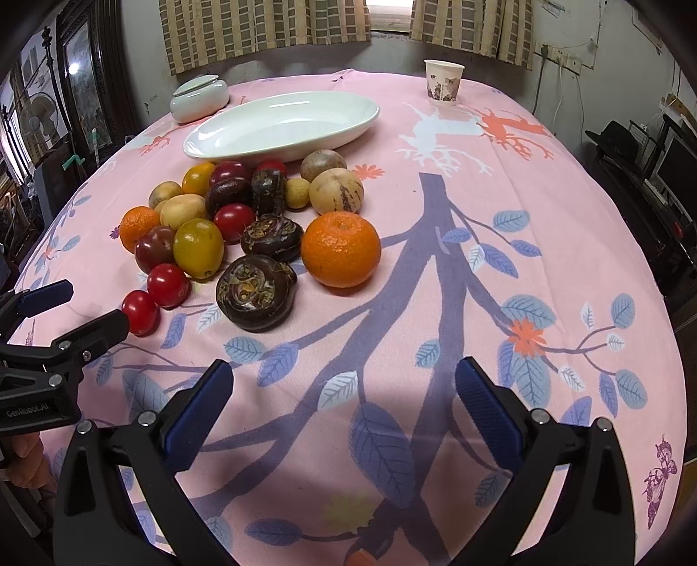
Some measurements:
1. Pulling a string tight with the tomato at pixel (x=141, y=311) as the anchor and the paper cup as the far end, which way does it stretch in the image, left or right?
right
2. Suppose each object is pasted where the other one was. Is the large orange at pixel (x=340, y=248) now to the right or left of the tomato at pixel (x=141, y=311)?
left
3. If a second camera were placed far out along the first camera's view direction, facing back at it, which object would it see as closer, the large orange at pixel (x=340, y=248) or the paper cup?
the paper cup
